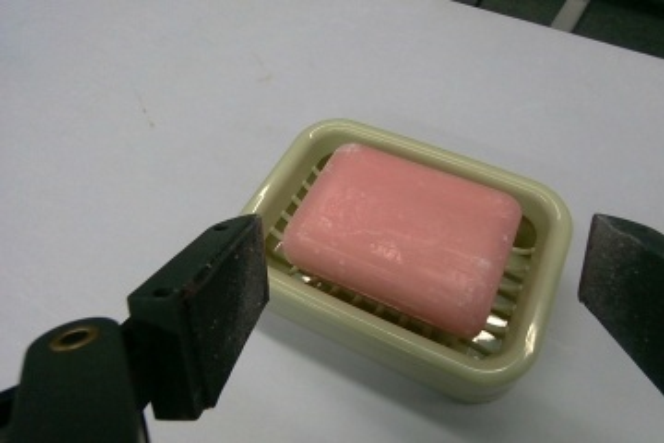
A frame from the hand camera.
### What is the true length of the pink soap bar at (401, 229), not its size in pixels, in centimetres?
7.4 cm

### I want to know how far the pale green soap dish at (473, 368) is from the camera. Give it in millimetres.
129 mm

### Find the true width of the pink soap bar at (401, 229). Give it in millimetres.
53 mm

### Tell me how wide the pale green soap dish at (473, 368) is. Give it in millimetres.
121 mm

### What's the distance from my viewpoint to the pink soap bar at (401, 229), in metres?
0.140 m

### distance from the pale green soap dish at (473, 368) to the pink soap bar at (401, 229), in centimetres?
5.1 cm

